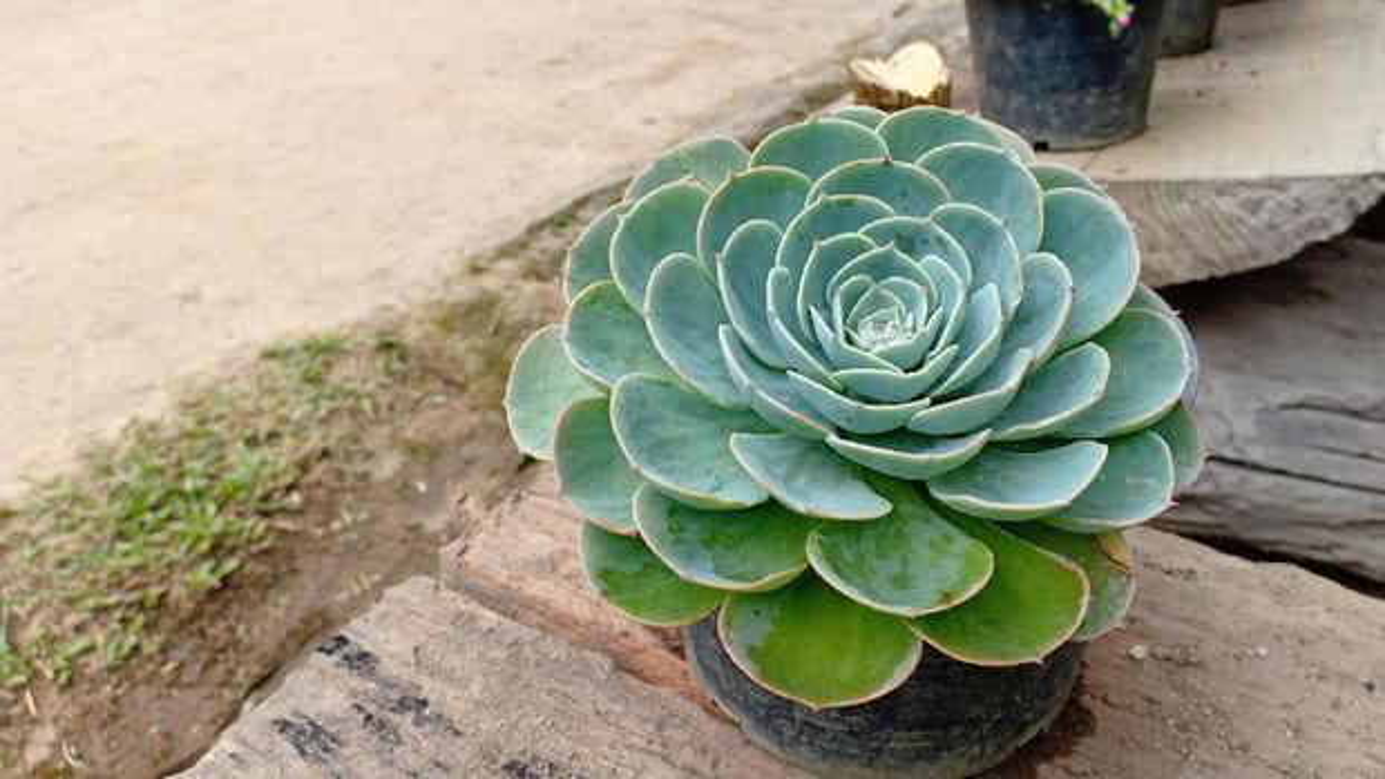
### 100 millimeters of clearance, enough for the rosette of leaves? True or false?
False

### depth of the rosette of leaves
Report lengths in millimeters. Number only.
725

